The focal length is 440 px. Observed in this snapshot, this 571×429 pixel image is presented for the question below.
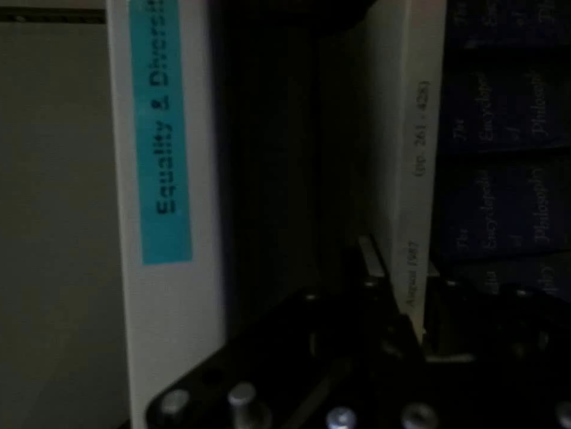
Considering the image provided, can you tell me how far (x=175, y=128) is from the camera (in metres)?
0.105

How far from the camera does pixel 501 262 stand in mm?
201

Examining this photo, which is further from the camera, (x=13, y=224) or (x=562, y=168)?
(x=13, y=224)

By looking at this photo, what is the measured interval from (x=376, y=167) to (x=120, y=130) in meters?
0.078

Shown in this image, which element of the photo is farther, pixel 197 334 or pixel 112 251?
pixel 112 251

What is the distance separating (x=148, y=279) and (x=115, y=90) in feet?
0.144

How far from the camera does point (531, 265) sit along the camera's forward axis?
0.202 meters

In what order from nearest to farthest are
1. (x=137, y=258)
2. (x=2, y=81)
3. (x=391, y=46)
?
(x=137, y=258) < (x=391, y=46) < (x=2, y=81)

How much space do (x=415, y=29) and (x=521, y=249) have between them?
136 millimetres

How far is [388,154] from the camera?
12.9cm

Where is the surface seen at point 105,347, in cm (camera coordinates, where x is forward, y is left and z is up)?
(39.6, 15.8, -11.7)

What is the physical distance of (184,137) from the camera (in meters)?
0.105

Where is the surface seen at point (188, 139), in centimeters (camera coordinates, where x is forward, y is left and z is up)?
(10.6, 2.3, 1.8)

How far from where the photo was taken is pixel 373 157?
0.472ft

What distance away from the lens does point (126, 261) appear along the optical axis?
0.104 meters

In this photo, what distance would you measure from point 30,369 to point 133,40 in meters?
0.381

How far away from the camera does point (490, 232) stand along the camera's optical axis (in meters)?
0.200

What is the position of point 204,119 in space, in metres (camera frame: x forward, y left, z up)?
(0.106, 0.019, 0.023)

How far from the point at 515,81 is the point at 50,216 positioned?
1.259ft

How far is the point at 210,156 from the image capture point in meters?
0.107

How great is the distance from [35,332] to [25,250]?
0.072 metres

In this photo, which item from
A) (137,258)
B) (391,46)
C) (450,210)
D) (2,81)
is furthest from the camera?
(2,81)

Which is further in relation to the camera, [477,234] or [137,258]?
[477,234]
